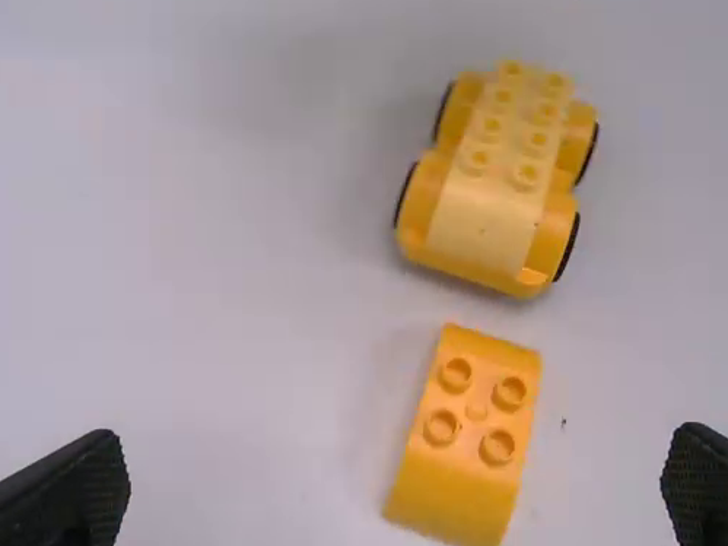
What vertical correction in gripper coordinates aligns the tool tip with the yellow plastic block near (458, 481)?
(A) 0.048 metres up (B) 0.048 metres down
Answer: B
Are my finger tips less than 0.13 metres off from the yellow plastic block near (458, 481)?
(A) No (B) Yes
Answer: B
